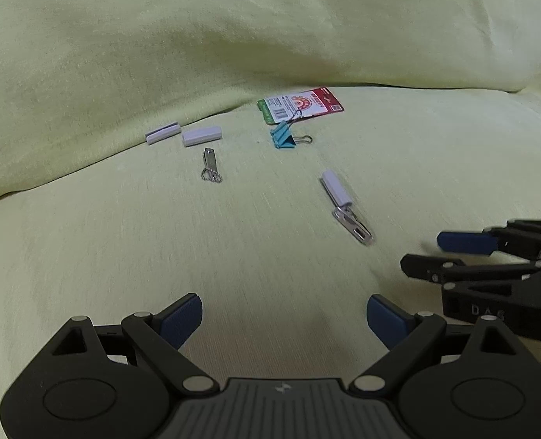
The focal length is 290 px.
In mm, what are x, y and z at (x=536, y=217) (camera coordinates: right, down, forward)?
(318, -8, 248)

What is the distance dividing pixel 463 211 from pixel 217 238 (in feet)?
0.801

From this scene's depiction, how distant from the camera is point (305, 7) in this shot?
306 mm

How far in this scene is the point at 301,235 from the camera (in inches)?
9.90

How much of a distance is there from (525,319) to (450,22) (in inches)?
19.48

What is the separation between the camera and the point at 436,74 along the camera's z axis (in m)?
0.419

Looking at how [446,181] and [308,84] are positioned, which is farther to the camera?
[308,84]

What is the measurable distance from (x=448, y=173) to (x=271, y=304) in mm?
247

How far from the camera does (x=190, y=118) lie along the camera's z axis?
0.367m

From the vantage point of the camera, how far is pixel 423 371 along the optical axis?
58 millimetres

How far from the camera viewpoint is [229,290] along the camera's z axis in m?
0.222

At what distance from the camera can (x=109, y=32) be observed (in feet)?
0.807

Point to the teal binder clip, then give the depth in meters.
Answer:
[283,137], 0.338 meters

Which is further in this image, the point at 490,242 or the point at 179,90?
the point at 179,90

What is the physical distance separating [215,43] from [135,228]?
0.760ft

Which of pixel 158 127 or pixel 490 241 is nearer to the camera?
pixel 490 241

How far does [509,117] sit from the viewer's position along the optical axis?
40.2 centimetres

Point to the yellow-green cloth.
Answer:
(245, 272)

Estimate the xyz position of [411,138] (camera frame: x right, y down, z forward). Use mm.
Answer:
(175, -104, 334)
